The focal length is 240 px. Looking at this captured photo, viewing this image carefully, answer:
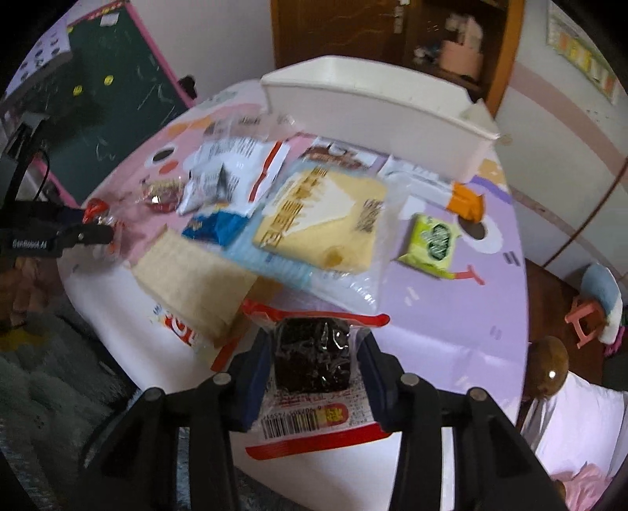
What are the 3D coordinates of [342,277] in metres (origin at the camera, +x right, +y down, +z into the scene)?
(0.019, 0.004, 0.170)

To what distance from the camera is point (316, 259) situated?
17.5cm

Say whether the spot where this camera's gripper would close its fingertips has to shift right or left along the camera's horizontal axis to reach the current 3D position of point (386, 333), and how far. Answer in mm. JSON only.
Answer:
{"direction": "right", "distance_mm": 50}

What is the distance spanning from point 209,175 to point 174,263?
0.291ft

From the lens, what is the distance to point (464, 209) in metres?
0.217

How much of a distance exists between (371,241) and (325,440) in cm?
13.5

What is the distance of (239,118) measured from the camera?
0.720ft

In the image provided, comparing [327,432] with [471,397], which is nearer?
[471,397]

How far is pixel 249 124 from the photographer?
214 mm

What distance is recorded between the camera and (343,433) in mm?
102

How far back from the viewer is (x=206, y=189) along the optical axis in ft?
0.658

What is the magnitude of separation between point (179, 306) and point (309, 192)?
138mm

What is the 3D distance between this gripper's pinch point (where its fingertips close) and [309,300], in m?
0.048

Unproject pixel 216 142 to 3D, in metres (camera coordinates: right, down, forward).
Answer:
(-0.106, -0.139, 0.217)

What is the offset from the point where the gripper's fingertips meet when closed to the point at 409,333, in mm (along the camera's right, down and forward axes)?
(68, 9, 34)

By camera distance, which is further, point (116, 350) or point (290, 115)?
point (290, 115)

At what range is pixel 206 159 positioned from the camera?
20.4 cm

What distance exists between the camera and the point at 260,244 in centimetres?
17.9

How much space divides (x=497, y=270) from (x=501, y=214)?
96mm

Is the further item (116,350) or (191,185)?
(191,185)

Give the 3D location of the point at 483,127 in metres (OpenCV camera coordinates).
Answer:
(0.232, -0.197, 0.226)

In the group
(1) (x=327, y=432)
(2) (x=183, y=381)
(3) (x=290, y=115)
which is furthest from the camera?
(3) (x=290, y=115)

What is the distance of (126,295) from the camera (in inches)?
6.97

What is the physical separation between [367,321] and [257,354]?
0.314 ft

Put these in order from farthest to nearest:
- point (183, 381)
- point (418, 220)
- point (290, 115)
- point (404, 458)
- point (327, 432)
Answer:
point (290, 115) → point (418, 220) → point (183, 381) → point (327, 432) → point (404, 458)

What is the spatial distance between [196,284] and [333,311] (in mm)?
101

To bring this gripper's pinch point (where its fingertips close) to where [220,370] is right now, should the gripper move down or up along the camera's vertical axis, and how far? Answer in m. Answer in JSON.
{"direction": "down", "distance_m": 0.031}
